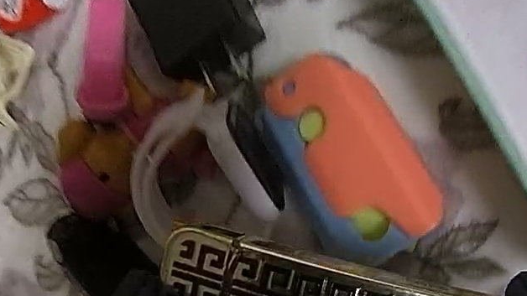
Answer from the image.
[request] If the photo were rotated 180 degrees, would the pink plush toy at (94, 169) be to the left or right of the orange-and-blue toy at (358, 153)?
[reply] right
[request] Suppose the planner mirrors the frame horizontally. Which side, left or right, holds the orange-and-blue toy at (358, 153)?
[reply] left
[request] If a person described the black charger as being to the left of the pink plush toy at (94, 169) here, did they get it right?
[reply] no
